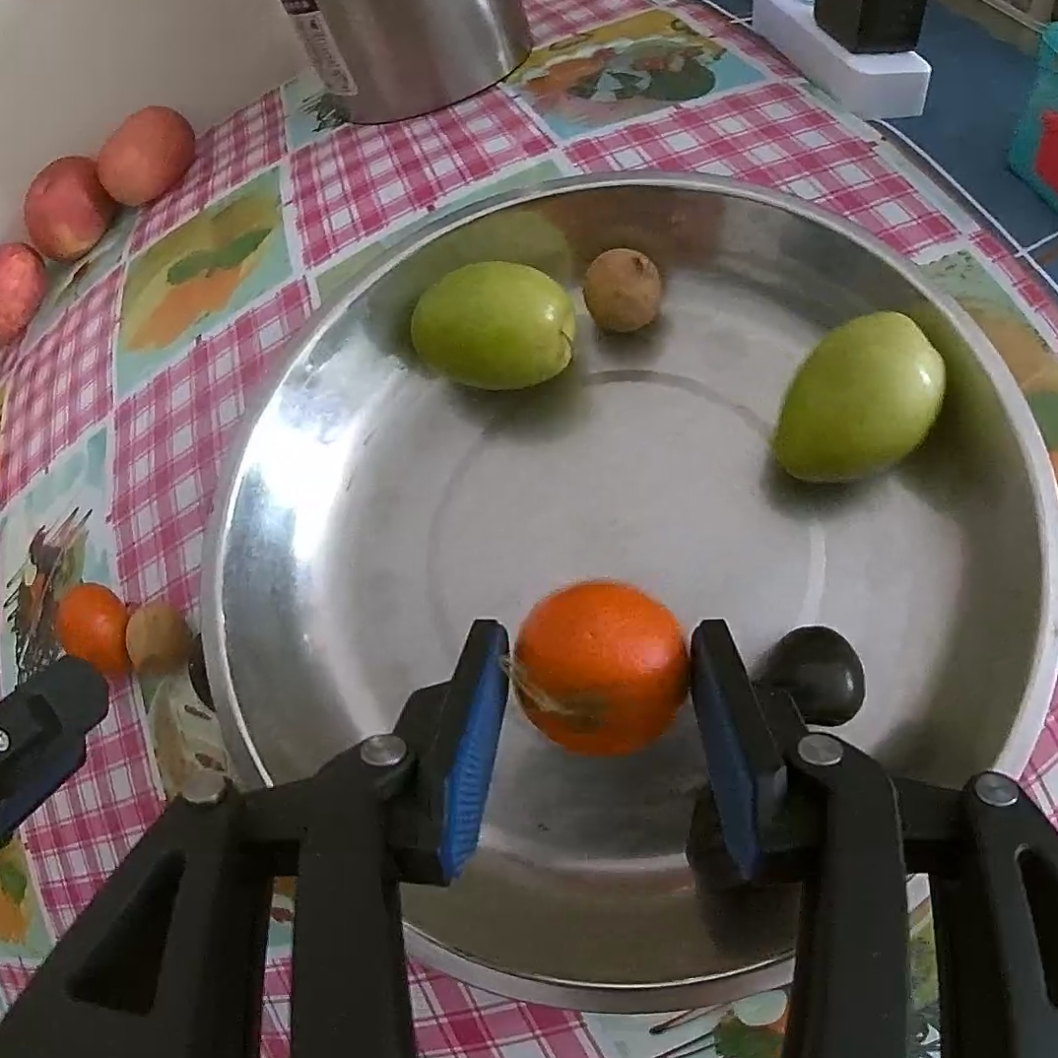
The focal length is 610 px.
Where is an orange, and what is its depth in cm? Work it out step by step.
Pixel: (602, 677)
Endpoints: (512, 668), (687, 668)
Apparent size = 687 - 512 = 175 px
Actual size ≈ 3.2 cm
Distance = focal length × actual size / apparent size = 610 × 3.2 / 175 = 11.2 cm
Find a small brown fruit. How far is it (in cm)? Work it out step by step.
Pixel: (621, 290)
Endpoints: (581, 291), (664, 291)
Apparent size = 664 - 581 = 83 px
Actual size ≈ 2.5 cm
Distance = focal length × actual size / apparent size = 610 × 2.5 / 83 = 18.4 cm
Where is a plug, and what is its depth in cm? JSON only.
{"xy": [863, 33], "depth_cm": 19.3}
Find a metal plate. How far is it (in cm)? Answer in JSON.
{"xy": [241, 495], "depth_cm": 15.6}
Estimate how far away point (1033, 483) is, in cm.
12.1
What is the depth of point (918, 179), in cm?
20.5
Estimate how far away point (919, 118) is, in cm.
22.2
